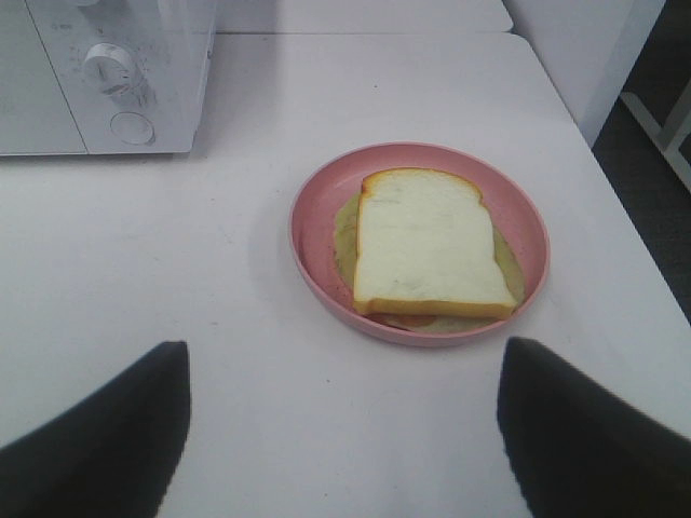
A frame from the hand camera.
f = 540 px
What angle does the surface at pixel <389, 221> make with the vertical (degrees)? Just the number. 89
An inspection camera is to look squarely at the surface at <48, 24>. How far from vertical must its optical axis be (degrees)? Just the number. 89
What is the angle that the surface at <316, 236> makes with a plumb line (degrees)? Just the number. 76
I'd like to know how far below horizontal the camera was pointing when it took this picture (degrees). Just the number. 51
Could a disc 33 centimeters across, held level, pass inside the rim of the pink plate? no
